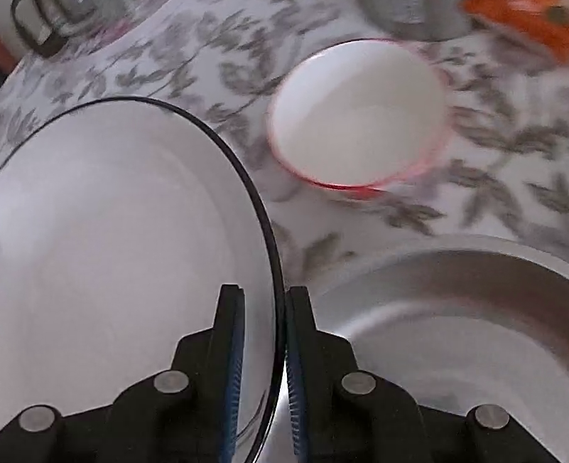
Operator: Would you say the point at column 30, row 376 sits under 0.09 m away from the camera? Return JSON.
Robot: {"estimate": false}
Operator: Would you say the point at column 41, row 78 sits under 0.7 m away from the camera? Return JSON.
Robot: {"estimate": true}
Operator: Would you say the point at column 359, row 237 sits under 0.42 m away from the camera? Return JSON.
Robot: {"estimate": true}
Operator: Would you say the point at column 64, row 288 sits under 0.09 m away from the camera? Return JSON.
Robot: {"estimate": false}
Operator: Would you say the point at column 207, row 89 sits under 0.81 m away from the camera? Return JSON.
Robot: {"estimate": true}
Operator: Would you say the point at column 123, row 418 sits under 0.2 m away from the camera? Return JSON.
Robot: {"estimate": true}
